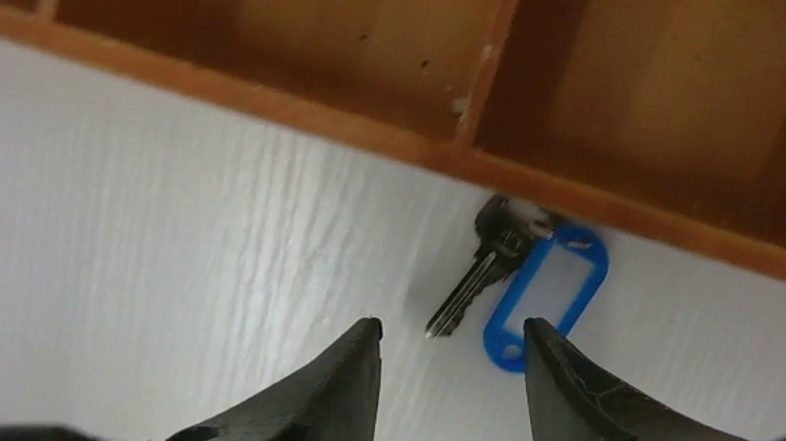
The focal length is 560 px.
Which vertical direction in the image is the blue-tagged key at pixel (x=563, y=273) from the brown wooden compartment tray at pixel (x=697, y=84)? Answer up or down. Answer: down
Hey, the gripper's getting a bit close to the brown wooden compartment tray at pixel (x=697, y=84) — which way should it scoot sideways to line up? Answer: right
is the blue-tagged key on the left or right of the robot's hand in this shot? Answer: right
